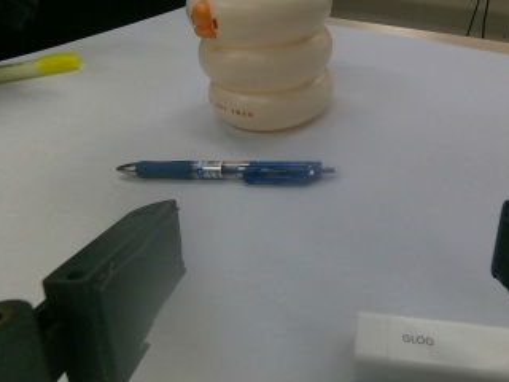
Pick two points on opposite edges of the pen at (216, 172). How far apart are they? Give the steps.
Actual size ≈ 14.7 cm
Edge pixels: (121, 172), (333, 172)
Size in the image = 333 - 121 = 212 px
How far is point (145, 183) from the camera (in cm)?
23.0
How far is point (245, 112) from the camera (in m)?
0.25
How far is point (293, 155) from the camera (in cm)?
24.4
